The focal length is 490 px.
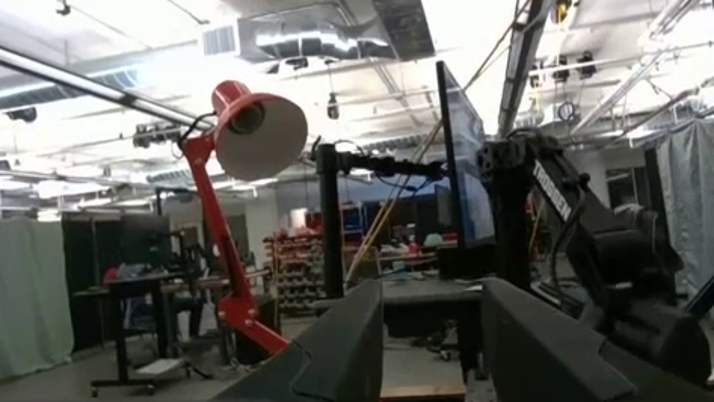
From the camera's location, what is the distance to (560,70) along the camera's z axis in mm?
4459

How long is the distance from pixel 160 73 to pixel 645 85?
4.105 meters

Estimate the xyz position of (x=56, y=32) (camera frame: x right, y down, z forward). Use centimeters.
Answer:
(-208.4, -117.1, 354.5)

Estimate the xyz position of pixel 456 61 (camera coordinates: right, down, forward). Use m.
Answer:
(0.825, -1.148, 4.000)

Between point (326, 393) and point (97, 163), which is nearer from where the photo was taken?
point (326, 393)

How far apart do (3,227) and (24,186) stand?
626 mm

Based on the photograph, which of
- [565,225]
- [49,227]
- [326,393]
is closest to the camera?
[326,393]

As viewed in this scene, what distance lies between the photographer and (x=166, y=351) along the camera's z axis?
141.78 inches

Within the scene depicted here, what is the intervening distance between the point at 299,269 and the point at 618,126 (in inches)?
127.07

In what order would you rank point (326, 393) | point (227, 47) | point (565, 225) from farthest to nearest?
1. point (227, 47)
2. point (565, 225)
3. point (326, 393)

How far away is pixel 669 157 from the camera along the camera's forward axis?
145.60 inches

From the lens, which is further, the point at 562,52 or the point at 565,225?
the point at 562,52

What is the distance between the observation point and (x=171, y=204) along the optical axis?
14.998 feet

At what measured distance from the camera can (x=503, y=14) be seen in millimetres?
3510

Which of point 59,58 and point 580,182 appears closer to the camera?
point 580,182

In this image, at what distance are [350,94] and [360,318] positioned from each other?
464.8cm

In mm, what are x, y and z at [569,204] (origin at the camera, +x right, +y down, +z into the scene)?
(227, 4, 507)

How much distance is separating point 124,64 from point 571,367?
4250 mm

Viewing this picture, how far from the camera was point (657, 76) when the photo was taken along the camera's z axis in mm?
4170

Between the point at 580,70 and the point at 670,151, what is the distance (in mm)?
1198

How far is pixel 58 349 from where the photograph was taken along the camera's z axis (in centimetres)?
403.7

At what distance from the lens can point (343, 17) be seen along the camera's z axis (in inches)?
137.40

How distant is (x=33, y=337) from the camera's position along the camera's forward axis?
3.913 meters
